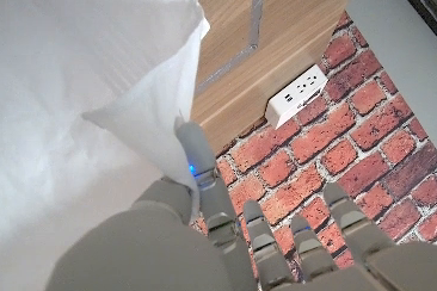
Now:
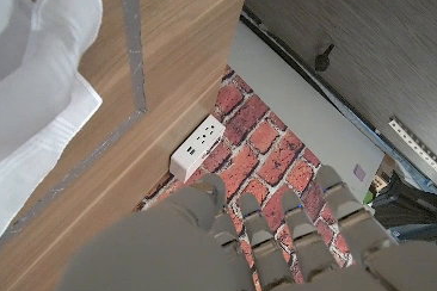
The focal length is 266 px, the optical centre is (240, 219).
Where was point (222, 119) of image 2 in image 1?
[327, 72]
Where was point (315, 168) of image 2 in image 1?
[419, 142]
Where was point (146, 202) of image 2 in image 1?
[238, 140]
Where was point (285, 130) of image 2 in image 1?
[395, 94]
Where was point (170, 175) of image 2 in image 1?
[264, 120]
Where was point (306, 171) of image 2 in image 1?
[407, 143]
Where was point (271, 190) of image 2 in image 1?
[361, 155]
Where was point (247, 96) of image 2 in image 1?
[361, 50]
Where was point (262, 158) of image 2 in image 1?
[359, 119]
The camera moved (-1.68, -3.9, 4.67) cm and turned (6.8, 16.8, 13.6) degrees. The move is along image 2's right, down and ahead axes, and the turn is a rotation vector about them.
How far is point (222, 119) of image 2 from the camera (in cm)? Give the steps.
Same point in image 1: (327, 72)
Lens distortion: small, but non-square pixels can throw off triangulation
Depth by eye ≈ 71.3 cm
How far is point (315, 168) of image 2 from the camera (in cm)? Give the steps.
Same point in image 1: (419, 142)
Lens distortion: small, but non-square pixels can throw off triangulation
Depth by eye ≈ 77.5 cm
